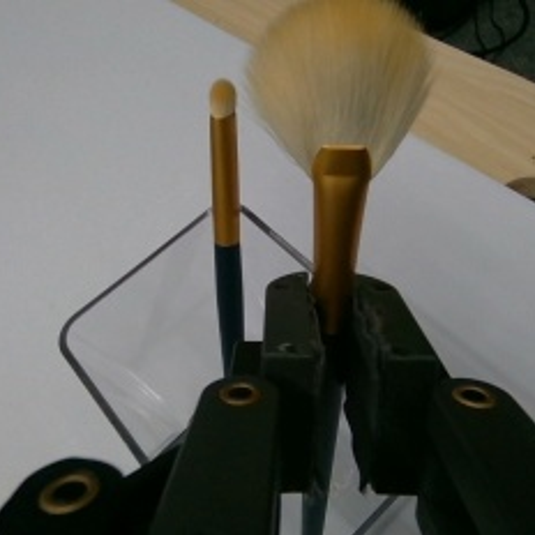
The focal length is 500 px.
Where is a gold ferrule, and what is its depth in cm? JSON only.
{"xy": [342, 162], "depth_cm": 8.6}
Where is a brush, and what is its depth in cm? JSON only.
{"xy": [224, 247], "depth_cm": 14.1}
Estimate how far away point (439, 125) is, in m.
0.313
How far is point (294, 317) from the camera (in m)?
0.088
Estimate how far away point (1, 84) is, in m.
0.365
